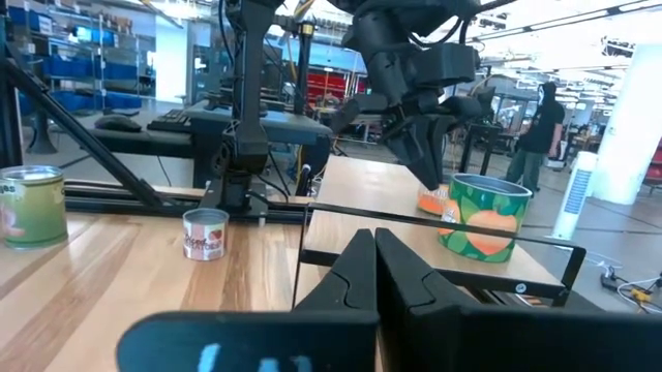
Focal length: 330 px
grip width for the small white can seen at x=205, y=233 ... 0.06 m
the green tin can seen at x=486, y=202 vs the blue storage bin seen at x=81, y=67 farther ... the blue storage bin
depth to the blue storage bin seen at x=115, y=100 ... 4.12 m
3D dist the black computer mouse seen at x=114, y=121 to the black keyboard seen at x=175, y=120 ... 0.17 m
